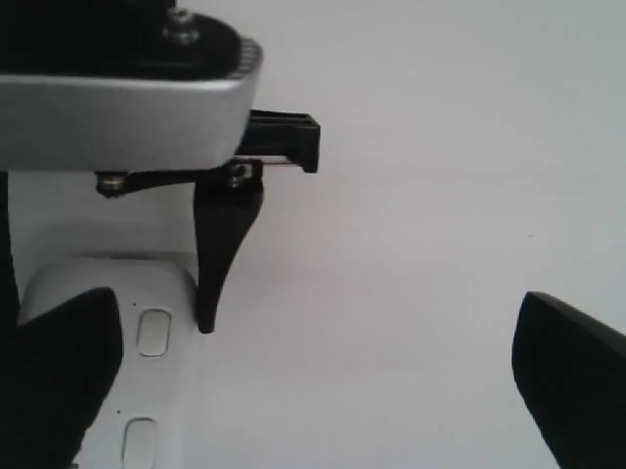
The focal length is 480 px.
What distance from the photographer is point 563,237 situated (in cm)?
27.6

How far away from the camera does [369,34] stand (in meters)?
0.317

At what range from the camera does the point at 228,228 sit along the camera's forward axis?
16.9 cm

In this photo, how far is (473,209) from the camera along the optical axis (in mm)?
276

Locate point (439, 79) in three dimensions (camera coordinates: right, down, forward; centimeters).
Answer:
(8.2, -8.8, 31.0)

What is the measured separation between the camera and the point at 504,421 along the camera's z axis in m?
0.233

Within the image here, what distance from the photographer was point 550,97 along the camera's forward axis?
315 mm

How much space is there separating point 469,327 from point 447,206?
68 millimetres

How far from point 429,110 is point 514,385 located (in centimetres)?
16.3

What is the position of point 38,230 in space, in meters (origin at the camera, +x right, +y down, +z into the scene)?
(-0.134, 0.007, 0.240)

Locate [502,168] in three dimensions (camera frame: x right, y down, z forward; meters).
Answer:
(0.114, -0.029, 0.290)

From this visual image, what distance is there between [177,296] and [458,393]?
0.463ft

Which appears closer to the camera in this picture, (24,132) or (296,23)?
(24,132)

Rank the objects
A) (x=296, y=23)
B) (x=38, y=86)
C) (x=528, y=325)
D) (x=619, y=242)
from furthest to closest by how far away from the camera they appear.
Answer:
(x=296, y=23) > (x=619, y=242) > (x=528, y=325) > (x=38, y=86)

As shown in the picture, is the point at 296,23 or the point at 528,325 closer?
the point at 528,325

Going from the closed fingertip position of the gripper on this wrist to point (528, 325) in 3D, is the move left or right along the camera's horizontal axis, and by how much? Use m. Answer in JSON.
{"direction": "right", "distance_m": 0.049}

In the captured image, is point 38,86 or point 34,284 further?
point 34,284

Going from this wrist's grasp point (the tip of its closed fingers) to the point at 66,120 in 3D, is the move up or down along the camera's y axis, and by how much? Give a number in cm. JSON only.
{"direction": "up", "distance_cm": 5.2}

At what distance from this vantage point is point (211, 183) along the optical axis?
16.6cm

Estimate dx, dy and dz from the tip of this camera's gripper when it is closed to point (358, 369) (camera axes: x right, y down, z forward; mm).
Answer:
(21, 40, 114)

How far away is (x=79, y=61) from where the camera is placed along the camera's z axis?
88 millimetres

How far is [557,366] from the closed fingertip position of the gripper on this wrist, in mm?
53

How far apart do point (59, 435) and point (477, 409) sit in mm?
195

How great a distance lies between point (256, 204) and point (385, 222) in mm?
115

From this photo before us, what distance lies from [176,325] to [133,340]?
0.017 m

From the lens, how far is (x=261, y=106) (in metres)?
0.285

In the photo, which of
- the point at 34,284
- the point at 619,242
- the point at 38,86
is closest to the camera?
the point at 38,86
